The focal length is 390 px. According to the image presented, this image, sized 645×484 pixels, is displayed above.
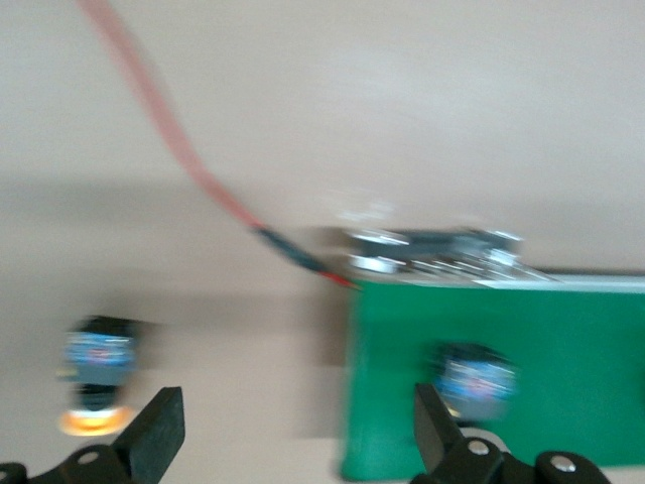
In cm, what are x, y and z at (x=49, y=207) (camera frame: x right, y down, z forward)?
(-19.0, -2.7, 26.6)

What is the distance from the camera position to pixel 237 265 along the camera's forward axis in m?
0.294

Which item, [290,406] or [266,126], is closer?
[266,126]

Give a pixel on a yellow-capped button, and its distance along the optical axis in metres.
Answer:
(97, 367), 0.270 metres

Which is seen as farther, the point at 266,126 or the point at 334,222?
the point at 334,222

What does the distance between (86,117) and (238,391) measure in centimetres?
23.2

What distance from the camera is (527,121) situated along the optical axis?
0.293 meters

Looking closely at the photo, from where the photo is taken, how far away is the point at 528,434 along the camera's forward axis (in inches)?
11.00

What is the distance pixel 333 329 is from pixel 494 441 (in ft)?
0.461

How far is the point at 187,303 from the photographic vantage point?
296 millimetres

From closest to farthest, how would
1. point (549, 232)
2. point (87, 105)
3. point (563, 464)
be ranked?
point (563, 464) < point (87, 105) < point (549, 232)

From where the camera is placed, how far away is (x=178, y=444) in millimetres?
145

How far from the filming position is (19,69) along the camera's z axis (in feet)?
0.799

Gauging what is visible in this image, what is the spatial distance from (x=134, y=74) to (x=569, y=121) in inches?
12.44

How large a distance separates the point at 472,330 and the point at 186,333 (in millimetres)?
210

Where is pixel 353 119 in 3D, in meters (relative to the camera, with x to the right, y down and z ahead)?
(0.020, -0.090, 0.277)

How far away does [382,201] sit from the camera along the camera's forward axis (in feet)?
0.968

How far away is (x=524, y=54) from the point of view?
281 mm
